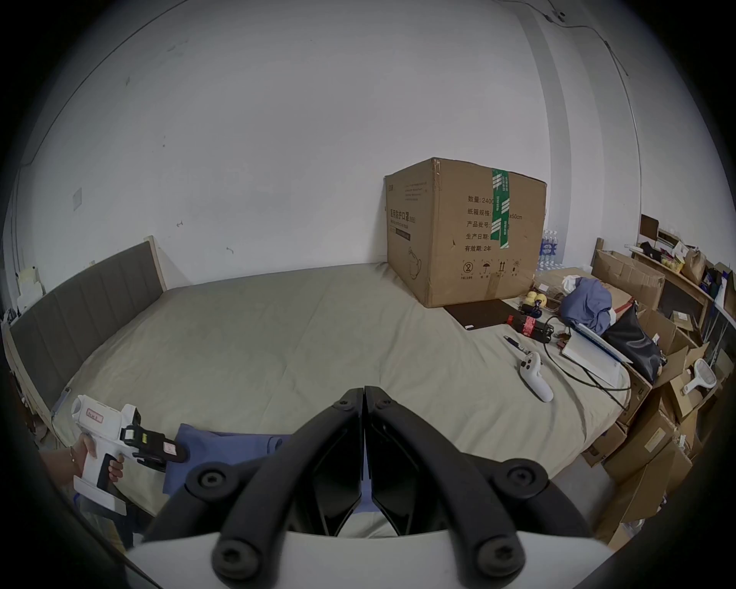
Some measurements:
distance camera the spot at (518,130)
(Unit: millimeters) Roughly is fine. 1011 mm.
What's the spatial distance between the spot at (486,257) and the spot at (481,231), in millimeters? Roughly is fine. 95 mm.
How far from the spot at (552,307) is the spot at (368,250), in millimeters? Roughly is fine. 976 mm.
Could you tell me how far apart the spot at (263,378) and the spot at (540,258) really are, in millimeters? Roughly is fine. 1707 mm.
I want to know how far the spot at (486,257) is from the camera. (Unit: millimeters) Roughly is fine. 689 mm.
